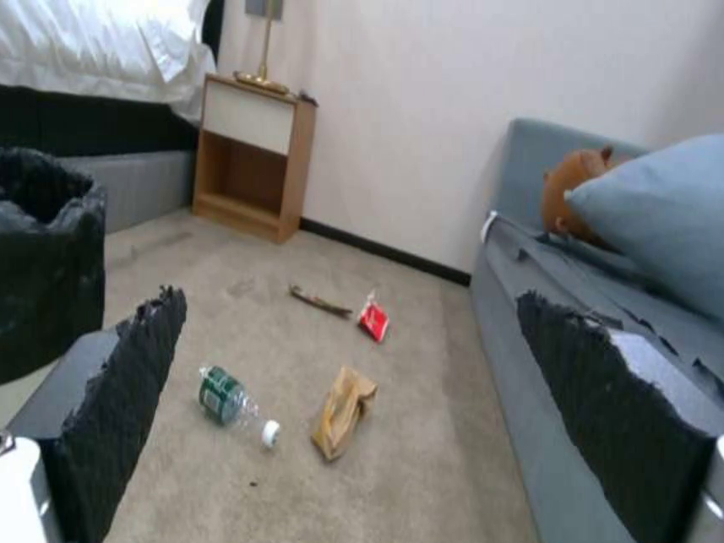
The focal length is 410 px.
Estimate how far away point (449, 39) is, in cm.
171.8
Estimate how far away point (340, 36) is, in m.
1.820
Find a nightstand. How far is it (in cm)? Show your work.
Position in the image: (257, 133)
Edge pixels: (199, 151), (307, 167)
Size in pixels = sqrt((307 - 199)^2 + (167 - 151)^2) = 109 px
True size: about 46.9 cm
Distance from the camera = focal length * true size / size in pixels = 410 * 46.9 / 109 = 176.4 cm
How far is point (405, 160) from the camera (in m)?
1.852
